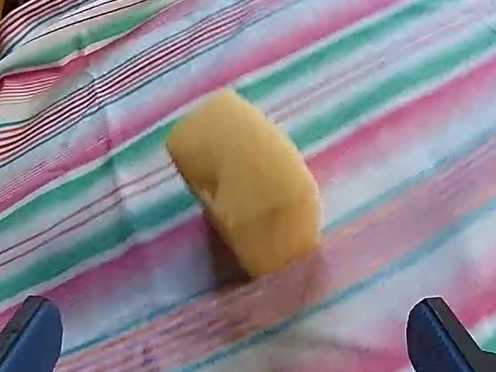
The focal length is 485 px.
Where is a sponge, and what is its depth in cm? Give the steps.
Location: (248, 189)
Opposite edges: (205, 208), (296, 150)
Size in pixels = sqrt((296 - 205)^2 + (208 - 150)^2) = 108 px
Real size: about 3.8 cm
Distance = focal length * real size / size in pixels = 485 * 3.8 / 108 = 17.1 cm
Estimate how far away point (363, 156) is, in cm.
23.4
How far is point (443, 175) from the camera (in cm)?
21.3
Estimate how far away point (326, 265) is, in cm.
20.9
